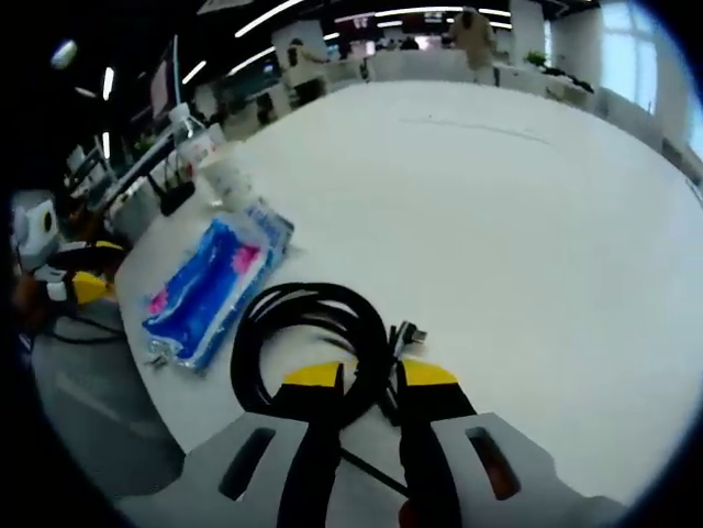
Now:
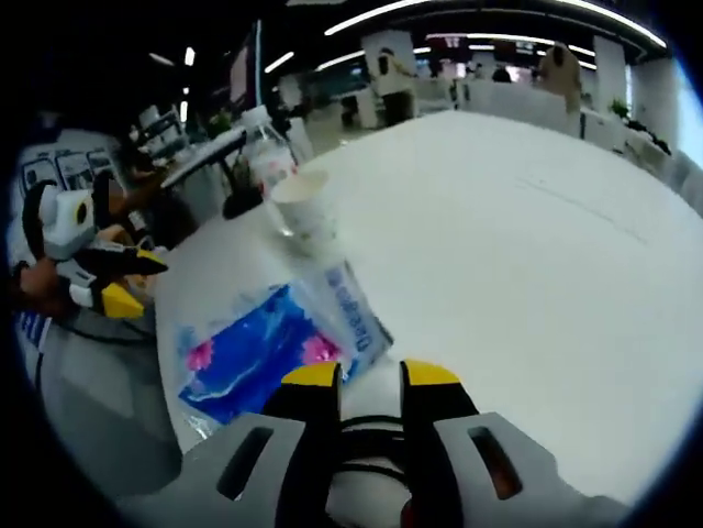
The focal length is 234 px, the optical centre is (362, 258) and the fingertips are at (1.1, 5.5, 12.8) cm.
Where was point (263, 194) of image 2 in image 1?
[192, 175]
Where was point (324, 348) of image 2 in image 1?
[248, 253]
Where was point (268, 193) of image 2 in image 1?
[196, 169]
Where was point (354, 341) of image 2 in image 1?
[268, 240]
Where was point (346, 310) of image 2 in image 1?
[261, 224]
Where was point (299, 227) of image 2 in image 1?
[221, 184]
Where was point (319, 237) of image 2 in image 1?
[238, 190]
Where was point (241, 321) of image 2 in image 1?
[185, 265]
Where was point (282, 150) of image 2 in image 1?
[203, 134]
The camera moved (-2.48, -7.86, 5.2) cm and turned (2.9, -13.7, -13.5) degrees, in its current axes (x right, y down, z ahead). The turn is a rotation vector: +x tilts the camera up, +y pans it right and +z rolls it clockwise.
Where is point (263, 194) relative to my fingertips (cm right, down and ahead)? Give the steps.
In image 1: (192, 175)
Lens distortion: too large to triangulate
Depth ≈ 26.1 cm
Right of the camera ≈ -12.2 cm
Down from the camera ≈ -7.8 cm
Offset = (right, down, depth) - fingertips = (-12.2, -7.8, 26.1) - (1.1, 5.5, 12.8) = (-13.3, -13.3, 13.3) cm
Between the fingers? no
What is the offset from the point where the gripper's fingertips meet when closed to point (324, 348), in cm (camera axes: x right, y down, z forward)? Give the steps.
In image 1: (248, 253)
Lens distortion: too large to triangulate
Depth ≈ 16.2 cm
Right of the camera ≈ -2.8 cm
Down from the camera ≈ 6.7 cm
Offset = (right, down, depth) - fingertips = (-2.8, 6.7, 16.2) - (1.1, 5.5, 12.8) = (-3.9, 1.2, 3.4) cm
Between the fingers? no
